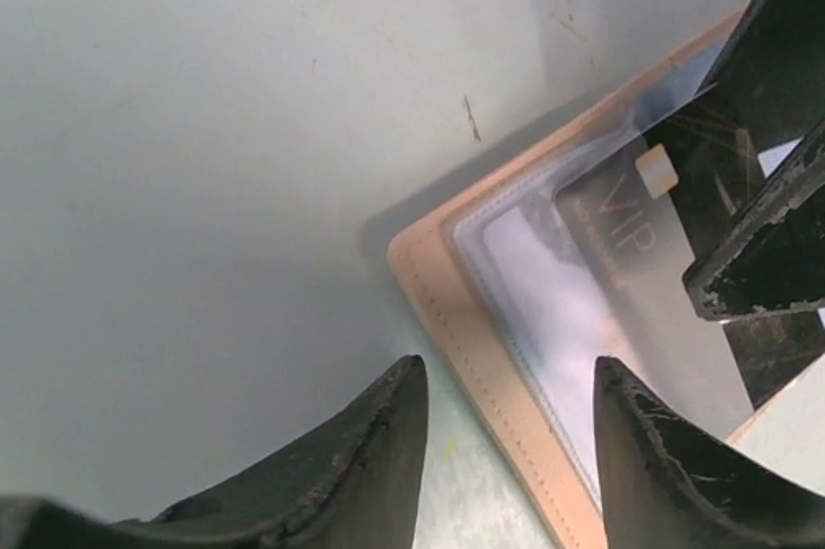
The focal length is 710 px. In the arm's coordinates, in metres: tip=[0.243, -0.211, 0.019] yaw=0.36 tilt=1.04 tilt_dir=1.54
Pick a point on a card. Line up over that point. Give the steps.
Card: pixel (636, 203)
Where the gripper would land: (477, 368)
Offset right in the picture ≈ 0.039 m
Offset up in the picture ≈ 0.039 m
Picture right, in the arm's axes = (cos(yaw), sin(yaw)) = (cos(0.36), sin(0.36)) = (0.936, 0.352)
Picture up, in the arm's axes = (-sin(yaw), cos(yaw)) = (-0.352, 0.936)
Move = offset right × picture right + offset up × picture up = 0.039 × (0.936, 0.352) + 0.039 × (-0.352, 0.936) = (0.023, 0.050) m
Target = tip + move = (0.243, -0.211) + (0.023, 0.050) = (0.266, -0.161) m
Length of the move = √(0.023² + 0.050²) = 0.055 m
Lined up already (within 0.02 m)? 0.055 ≥ 0.02, so no
